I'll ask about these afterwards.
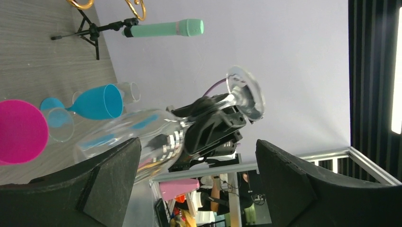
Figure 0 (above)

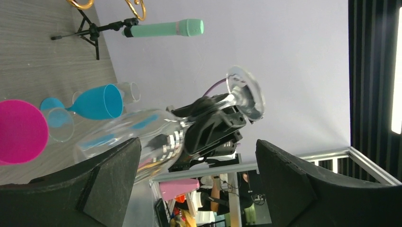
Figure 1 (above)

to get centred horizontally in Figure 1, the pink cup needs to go right.
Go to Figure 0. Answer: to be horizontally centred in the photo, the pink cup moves right.
